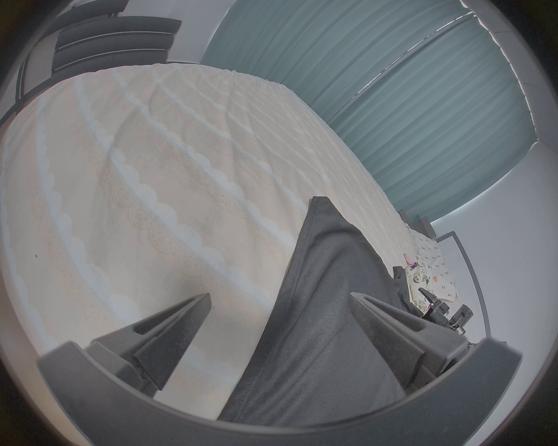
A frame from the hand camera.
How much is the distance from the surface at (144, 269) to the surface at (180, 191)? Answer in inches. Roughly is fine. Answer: 3 inches
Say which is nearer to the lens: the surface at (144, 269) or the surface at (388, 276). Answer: the surface at (144, 269)
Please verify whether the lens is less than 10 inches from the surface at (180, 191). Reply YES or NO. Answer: YES
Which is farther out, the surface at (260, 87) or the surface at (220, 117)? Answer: the surface at (260, 87)
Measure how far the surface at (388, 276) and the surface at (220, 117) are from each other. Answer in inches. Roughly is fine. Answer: 21 inches
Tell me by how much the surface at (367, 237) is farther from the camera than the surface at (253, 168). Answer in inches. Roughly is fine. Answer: 6 inches
